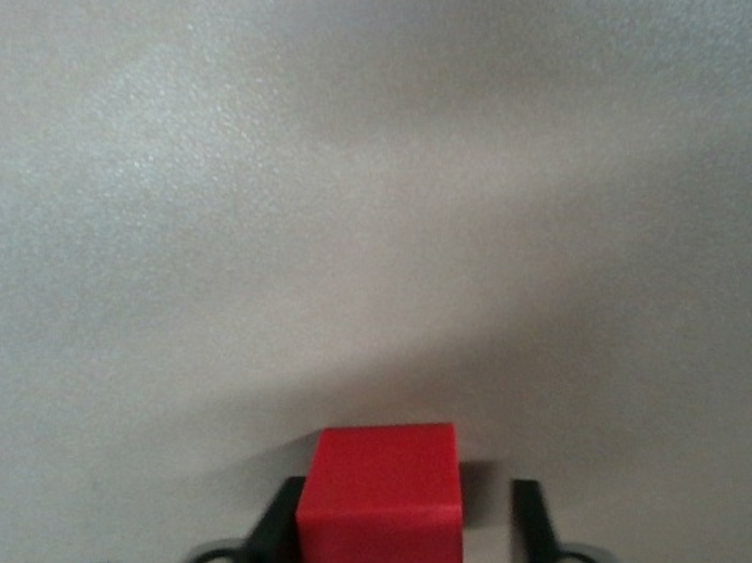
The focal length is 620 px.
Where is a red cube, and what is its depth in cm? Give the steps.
Pixel: (383, 530)
Endpoints: (300, 536), (463, 526)
Apparent size = sqrt((463 - 300)**2 + (536 - 526)**2) = 163 px
True size ~ 3.4 cm
Distance from the camera = focal length * true size / apparent size = 620 * 3.4 / 163 = 12.9 cm
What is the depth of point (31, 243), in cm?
14.0
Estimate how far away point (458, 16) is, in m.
0.127
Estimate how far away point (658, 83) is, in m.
0.132
